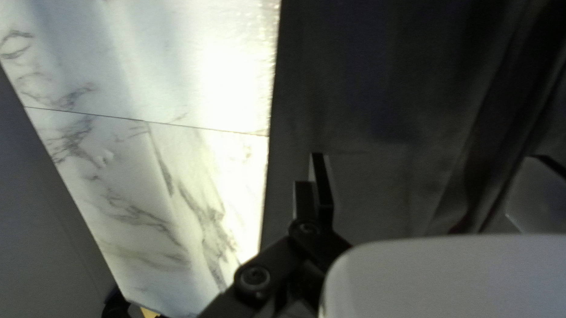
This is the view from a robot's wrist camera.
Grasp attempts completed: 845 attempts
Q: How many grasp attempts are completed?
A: 845 grasp attempts have been completed.
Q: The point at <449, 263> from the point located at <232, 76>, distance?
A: 17.8 centimetres
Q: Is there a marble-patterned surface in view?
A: Yes, a white one with grey veins.
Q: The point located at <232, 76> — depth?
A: 21.9 centimetres
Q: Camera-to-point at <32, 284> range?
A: 38.9 centimetres
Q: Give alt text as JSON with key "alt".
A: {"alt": "A black gripper in front of a brightly lit white marble-patterned surface and a dark area"}
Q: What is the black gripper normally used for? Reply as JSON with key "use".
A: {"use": "grasping and holding objects"}
